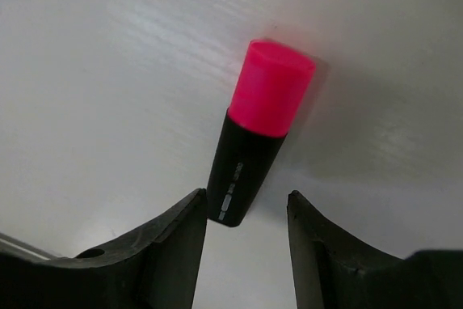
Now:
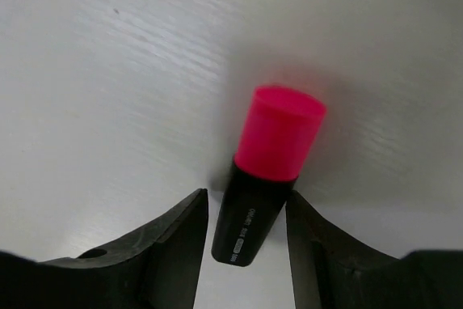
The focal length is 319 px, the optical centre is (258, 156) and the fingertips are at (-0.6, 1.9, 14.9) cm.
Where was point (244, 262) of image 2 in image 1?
[233, 222]
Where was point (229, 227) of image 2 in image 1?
[219, 183]
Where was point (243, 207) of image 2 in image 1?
[233, 162]
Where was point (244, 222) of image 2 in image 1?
[232, 177]
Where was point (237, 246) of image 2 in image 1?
[225, 203]
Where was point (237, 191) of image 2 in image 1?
[229, 145]
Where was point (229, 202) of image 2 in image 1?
[221, 157]
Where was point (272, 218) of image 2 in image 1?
[262, 176]
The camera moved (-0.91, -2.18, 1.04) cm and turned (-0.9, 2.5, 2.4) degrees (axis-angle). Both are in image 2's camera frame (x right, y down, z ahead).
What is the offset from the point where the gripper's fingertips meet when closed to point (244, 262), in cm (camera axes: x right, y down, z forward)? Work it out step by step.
In image 1: (233, 222)
Lens distortion: small
Corrected for the turn = (233, 222) rotated by (0.9, -2.5, -2.4) degrees = (222, 218)
Parallax in y = 218 − 262 = -44 px
Pixels from centre = 218 − 156 = 62 px
Depth = (focal length × move down − pixels from centre × move ahead) / parallax = (319 × (-2.18) − 62 × 1.04) / (-44) = (-695.42 − 64.48) / (-44) = -759.9 / (-44) = 17.3 cm
Right of the camera = (x − centre x) × depth / focal length = (244 − 258) × 17.3 / 319 = -0.8 cm
Down from the camera = (y − centre y) × depth / focal length = (262 − 156) × 17.3 / 319 = 5.7 cm
From the fingertips = (right, down, depth) − fingertips = (-0.8, 5.7, 17.3) − (-0.6, 1.9, 14.9) = (-0.2, 3.8, 2.4) cm
Between the fingers? no
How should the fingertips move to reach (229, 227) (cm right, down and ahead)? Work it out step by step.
In image 1: (219, 183)
Lens distortion: small
Corrected for the turn = (219, 183) rotated by (0.9, -2.5, -2.4) degrees = (206, 180)
Parallax in y = 180 − 227 = -47 px
Pixels from centre = 180 − 156 = 24 px
Depth = (focal length × move down − pixels from centre × move ahead) / parallax = (319 × (-2.18) − 24 × 1.04) / (-47) = (-695.42 − 24.96) / (-47) = -720.38 / (-47) = 15.3 cm
Right of the camera = (x − centre x) × depth / focal length = (229 − 258) × 15.3 / 319 = -1.4 cm
Down from the camera = (y − centre y) × depth / focal length = (227 − 156) × 15.3 / 319 = 3.4 cm
From the fingertips = (right, down, depth) − fingertips = (-1.4, 3.4, 15.3) − (-0.6, 1.9, 14.9) = (-0.8, 1.5, 0.4) cm
Between the fingers? maybe
